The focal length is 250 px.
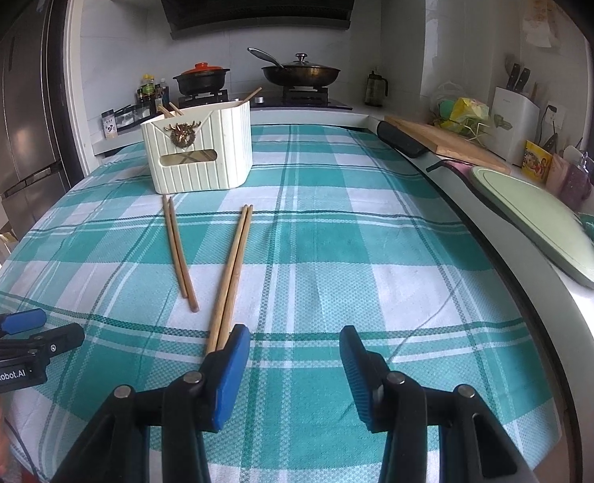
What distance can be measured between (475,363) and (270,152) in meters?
0.510

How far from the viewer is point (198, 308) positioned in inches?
7.38

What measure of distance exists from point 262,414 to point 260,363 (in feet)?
0.122

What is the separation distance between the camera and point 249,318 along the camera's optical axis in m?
0.184

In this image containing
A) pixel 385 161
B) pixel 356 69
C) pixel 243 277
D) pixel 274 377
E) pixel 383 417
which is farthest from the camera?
pixel 356 69

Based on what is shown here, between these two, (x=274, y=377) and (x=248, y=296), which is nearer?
(x=274, y=377)

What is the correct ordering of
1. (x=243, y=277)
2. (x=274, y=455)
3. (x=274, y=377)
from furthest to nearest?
(x=243, y=277)
(x=274, y=377)
(x=274, y=455)

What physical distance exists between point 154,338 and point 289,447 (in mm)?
132

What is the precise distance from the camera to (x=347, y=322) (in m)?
0.183

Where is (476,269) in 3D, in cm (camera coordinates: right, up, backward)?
(21.1, -2.8, -23.0)

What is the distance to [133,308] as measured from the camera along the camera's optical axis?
183 millimetres

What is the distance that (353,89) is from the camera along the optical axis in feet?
3.696

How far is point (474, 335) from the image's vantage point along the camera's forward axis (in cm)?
16.2

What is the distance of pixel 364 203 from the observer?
334 mm

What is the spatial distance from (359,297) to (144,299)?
0.642 ft

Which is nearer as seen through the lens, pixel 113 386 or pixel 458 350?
pixel 113 386

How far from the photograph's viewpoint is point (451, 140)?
0.456m

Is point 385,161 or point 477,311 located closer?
point 477,311

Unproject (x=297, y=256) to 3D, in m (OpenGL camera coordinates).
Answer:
(0.000, -0.015, -0.242)

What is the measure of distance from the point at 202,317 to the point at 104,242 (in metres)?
0.215

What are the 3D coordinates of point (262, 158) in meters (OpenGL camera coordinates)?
(-0.067, 0.167, -0.472)

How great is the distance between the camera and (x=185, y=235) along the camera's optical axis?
0.271 metres

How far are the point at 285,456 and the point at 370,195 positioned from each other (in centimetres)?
34.0
